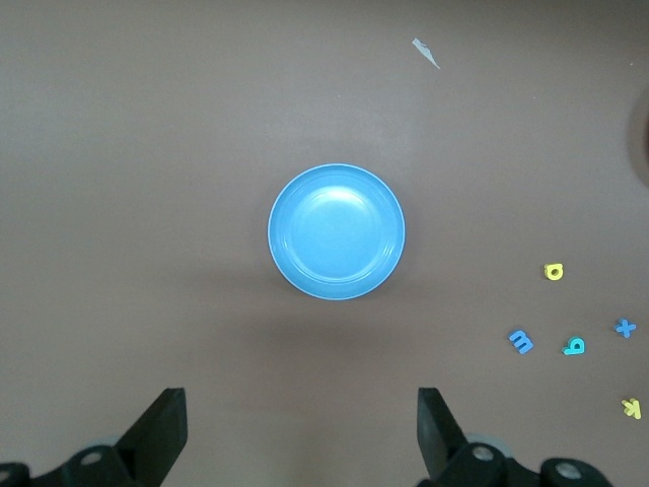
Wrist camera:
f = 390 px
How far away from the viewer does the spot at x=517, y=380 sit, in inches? 24.5 in
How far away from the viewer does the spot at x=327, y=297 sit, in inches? 22.8 in
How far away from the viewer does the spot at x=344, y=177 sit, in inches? 22.3 in
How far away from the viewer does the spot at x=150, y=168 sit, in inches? 22.6 in
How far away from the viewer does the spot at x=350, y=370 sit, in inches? 24.3 in
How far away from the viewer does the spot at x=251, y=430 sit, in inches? 24.9 in
